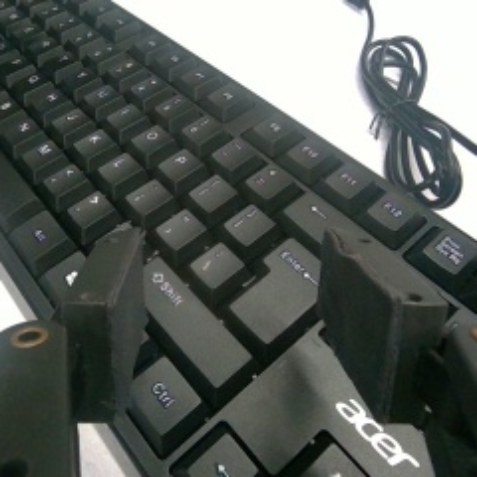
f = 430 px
Compute the depth of the Ctrl key at (167,410) in camera coordinates.
(A) 5.5 centimeters
(B) 1.2 centimeters
(C) 2.6 centimeters
(D) 11.7 centimeters
Answer: (D)
Depth estimate for the keyboard, please.
(A) 30.4 centimeters
(B) 17.9 centimeters
(C) 10.6 centimeters
Answer: (B)
How much jaw opening does the Ctrl key at (167,410) require?
(A) 3.3 centimeters
(B) 1.8 centimeters
(C) 11.3 centimeters
(D) 6.1 centimeters
Answer: (B)
